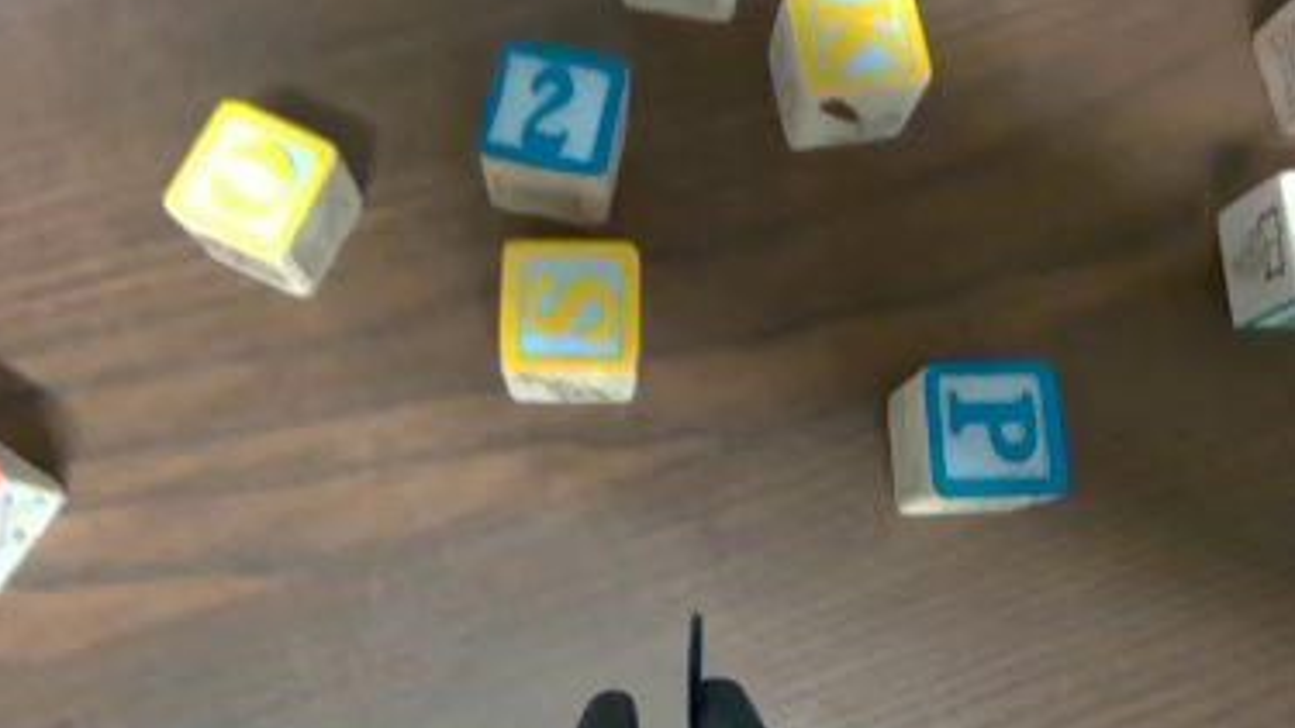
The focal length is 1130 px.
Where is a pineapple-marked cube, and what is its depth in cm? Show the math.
Position in the image: (264, 194)
Edges: (190, 151), (345, 242)
Apparent span = sqrt((345 - 190)^2 + (242 - 151)^2) = 180 px
True span: about 4.0 cm
Depth = focal length * true span / apparent span = 1130 * 4.0 / 180 = 25.1 cm
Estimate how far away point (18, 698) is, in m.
0.25
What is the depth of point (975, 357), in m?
0.28
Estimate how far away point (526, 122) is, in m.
0.25
